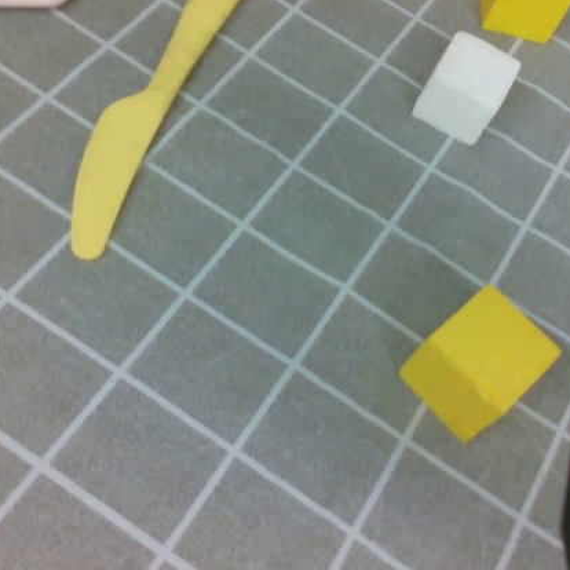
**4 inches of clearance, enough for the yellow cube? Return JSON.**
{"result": true}

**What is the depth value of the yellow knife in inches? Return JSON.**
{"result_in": 14}

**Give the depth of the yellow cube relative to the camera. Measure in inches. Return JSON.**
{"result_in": 11}

